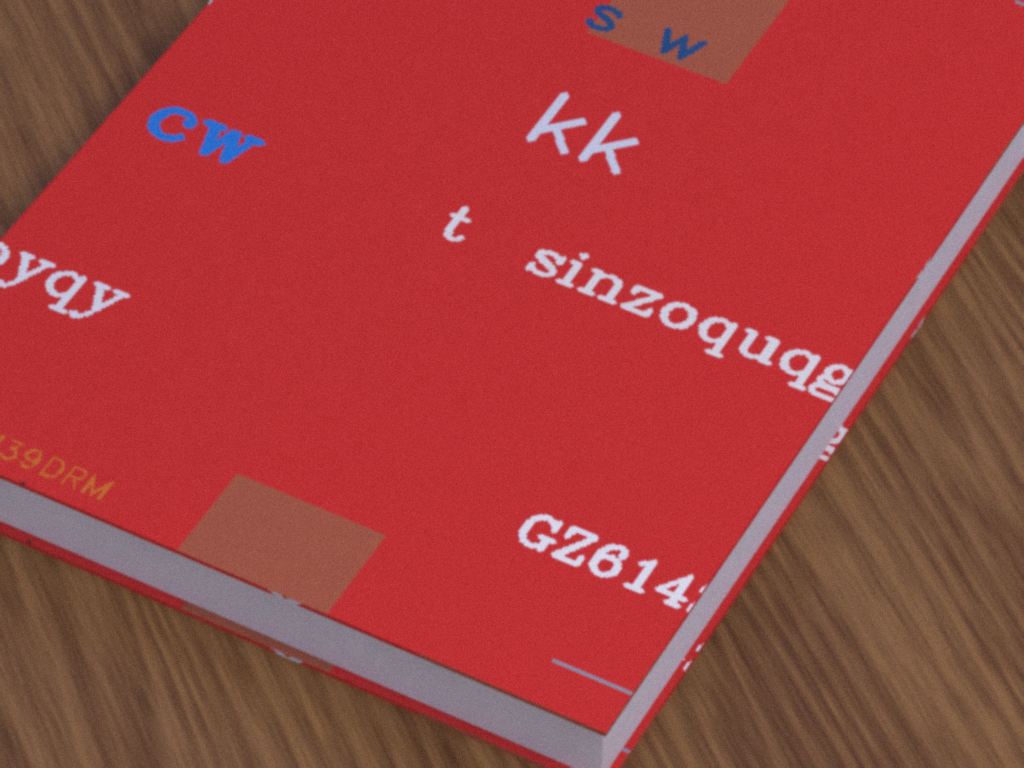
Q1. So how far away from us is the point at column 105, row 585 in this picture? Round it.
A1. 0.82 m

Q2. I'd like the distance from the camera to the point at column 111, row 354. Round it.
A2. 0.83 m

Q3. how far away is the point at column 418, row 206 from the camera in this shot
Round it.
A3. 0.86 m

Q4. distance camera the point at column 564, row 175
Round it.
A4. 0.86 m

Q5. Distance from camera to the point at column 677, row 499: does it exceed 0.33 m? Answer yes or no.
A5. yes

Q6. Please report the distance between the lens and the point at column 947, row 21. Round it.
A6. 0.89 m

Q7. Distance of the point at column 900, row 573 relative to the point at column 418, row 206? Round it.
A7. 0.12 m

